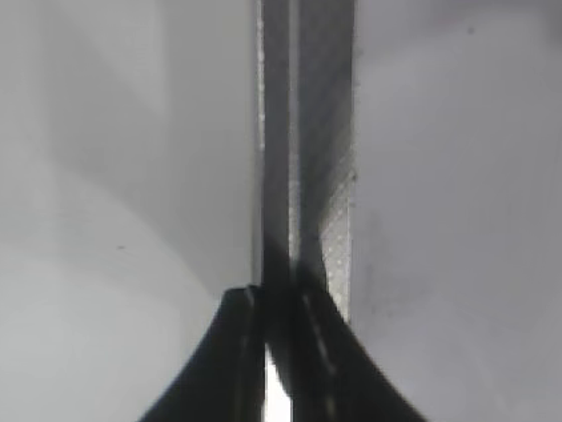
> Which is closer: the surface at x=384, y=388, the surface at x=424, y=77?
The surface at x=384, y=388
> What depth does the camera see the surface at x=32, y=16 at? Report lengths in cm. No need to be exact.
11 cm
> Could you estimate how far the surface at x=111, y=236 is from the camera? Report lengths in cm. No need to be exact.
12 cm
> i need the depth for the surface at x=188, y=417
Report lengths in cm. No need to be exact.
8 cm
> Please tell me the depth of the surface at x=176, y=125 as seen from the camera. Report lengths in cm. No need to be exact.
12 cm
